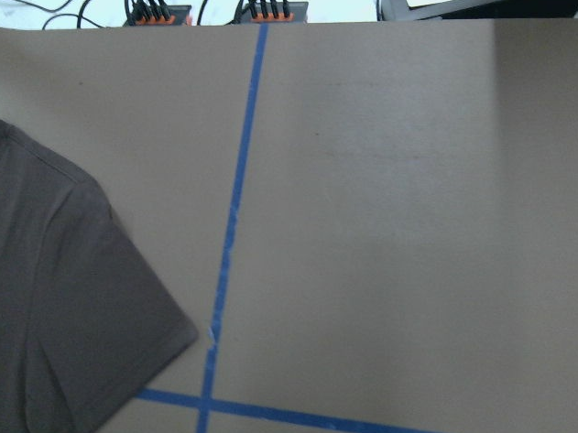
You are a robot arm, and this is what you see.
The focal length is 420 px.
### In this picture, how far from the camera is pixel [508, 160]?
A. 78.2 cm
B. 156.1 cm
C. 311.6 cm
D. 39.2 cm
D.

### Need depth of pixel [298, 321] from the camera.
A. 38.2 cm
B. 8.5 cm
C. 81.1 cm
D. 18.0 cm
A.

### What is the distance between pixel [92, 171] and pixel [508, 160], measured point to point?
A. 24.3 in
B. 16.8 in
B.

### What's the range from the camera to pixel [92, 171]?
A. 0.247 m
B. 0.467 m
B.

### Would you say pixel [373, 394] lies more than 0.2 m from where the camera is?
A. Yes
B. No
A.

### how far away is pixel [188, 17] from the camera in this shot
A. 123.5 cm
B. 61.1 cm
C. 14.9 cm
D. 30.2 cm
B.

